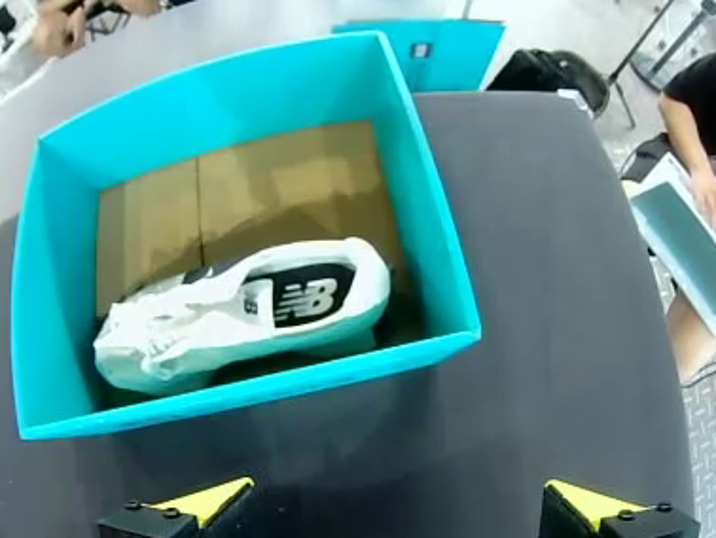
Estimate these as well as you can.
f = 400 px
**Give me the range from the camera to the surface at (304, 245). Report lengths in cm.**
approx. 31.0 cm

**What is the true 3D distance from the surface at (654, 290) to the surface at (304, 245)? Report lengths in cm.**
approx. 42.4 cm

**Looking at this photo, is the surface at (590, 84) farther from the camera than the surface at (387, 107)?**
yes

